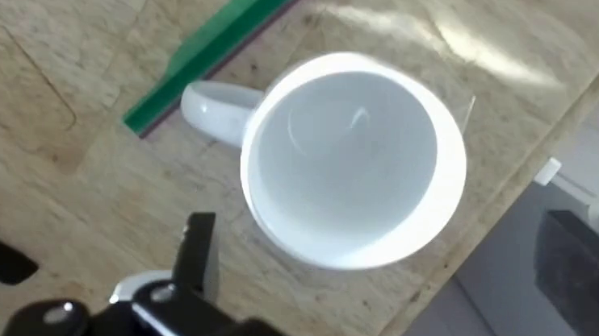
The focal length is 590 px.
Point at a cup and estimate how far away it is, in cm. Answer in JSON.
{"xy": [345, 134], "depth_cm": 34.9}
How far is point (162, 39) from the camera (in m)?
0.338
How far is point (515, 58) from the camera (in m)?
0.342
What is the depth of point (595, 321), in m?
0.132
